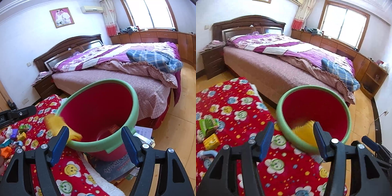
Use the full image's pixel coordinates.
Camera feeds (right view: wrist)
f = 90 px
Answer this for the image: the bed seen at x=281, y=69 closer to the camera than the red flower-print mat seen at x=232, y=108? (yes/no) no
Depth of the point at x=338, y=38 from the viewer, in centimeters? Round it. approx. 238 cm
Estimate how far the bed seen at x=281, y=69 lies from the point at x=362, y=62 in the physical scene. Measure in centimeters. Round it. approx. 240 cm
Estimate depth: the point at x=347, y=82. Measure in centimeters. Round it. approx. 54 cm
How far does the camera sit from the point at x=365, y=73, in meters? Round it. approx. 1.80 m
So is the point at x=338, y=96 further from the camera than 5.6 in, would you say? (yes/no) yes
